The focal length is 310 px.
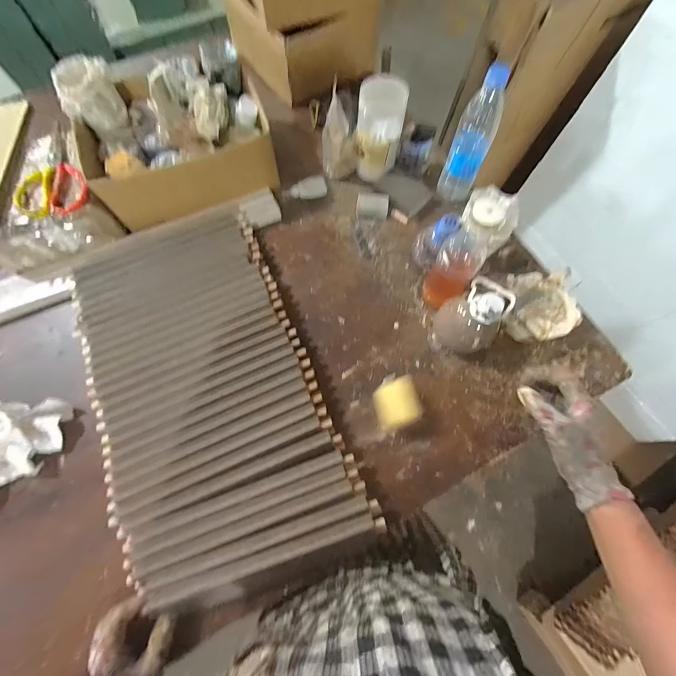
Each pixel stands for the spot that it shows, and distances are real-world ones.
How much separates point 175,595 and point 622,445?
1391mm

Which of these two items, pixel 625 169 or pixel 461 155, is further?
pixel 625 169

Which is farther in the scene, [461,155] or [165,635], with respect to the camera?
[461,155]

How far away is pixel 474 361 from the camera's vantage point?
1.697 feet

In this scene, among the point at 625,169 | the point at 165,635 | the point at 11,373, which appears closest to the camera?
the point at 165,635

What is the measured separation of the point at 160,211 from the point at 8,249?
24.3 centimetres

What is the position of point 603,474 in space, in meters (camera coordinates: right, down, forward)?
(0.271, 0.140, 0.316)

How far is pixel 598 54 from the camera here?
713mm

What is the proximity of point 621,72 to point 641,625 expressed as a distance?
3.170 ft

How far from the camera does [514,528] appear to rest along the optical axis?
1114 millimetres

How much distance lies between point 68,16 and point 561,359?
1.41 meters

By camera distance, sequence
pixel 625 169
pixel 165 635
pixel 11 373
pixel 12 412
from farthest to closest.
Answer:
pixel 625 169
pixel 11 373
pixel 12 412
pixel 165 635

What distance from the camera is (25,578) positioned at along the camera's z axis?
1.403ft

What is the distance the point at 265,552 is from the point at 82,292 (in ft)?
1.60

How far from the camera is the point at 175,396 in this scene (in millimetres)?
453

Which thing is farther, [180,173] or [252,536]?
[180,173]

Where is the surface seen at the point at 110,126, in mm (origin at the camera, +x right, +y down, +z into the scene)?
(-405, -377, 550)

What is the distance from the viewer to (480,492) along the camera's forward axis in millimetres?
1164

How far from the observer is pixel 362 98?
52.8 centimetres

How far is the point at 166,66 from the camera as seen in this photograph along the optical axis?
1.762ft

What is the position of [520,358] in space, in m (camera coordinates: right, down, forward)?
(0.308, 0.035, 0.521)

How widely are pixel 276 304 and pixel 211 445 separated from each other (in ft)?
0.77

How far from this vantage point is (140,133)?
0.58 m
